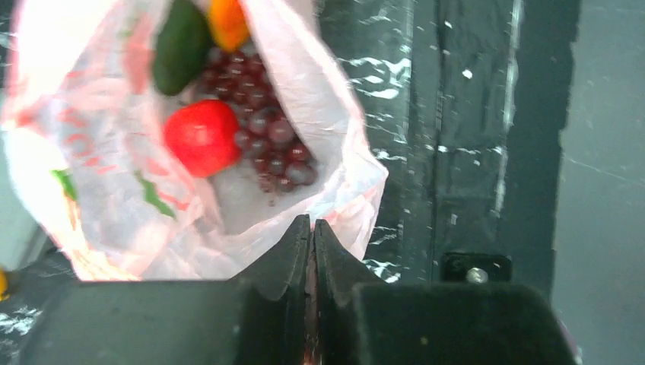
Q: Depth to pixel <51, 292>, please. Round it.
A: 17 in
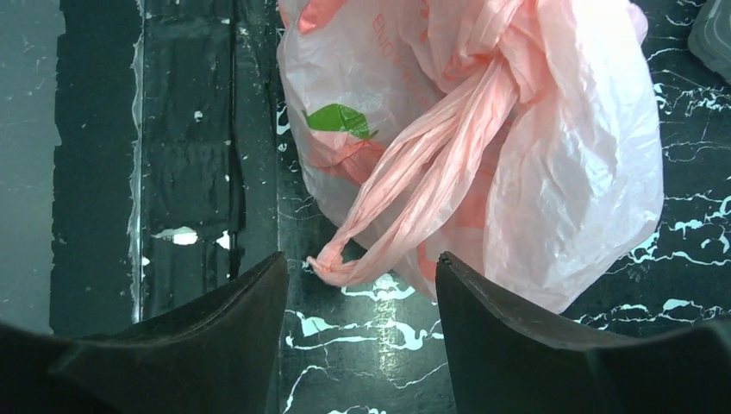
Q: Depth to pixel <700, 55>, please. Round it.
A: 13 in
